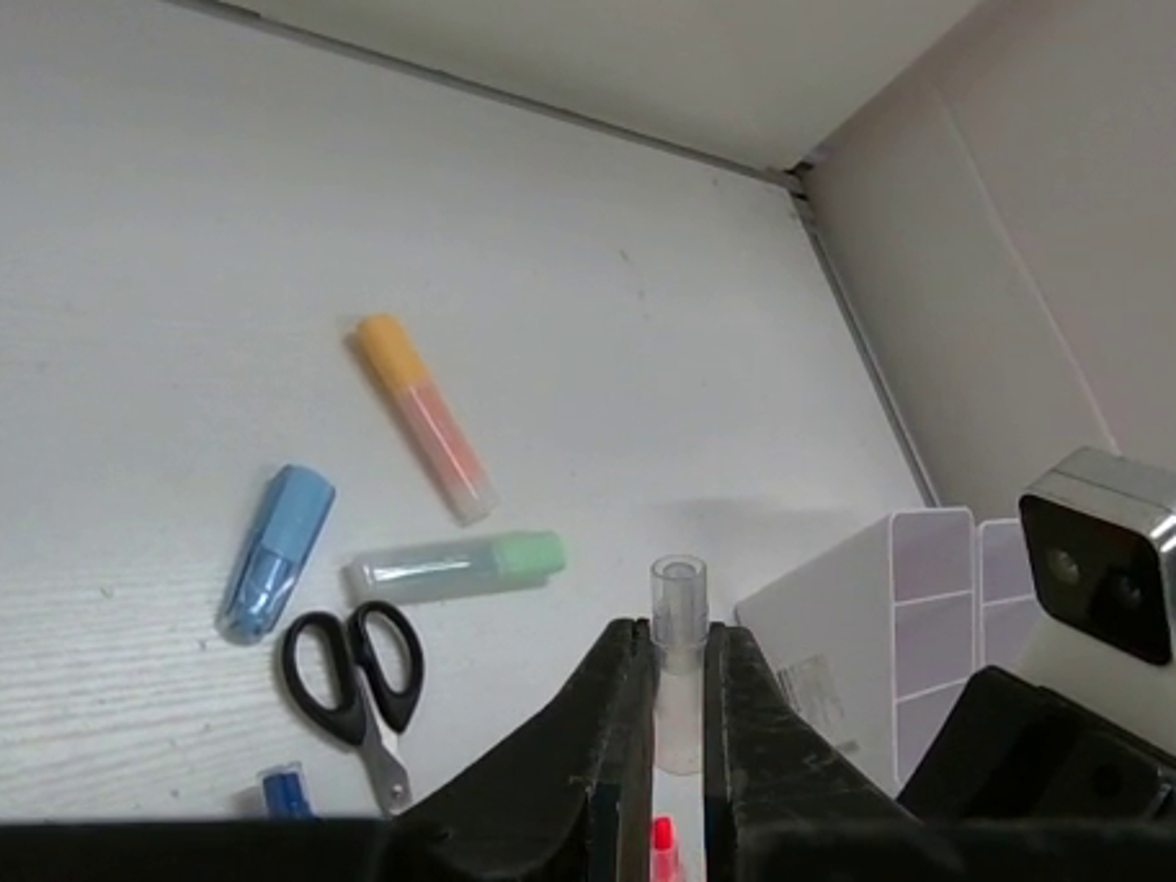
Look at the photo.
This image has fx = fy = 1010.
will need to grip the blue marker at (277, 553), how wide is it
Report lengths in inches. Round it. about 1 in
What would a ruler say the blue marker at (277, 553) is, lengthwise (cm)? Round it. about 9 cm
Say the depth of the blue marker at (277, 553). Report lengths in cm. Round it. about 44 cm
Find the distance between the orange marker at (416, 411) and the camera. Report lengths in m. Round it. about 0.52 m
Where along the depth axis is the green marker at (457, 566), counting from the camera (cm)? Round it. about 50 cm
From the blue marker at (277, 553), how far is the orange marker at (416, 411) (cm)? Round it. about 12 cm
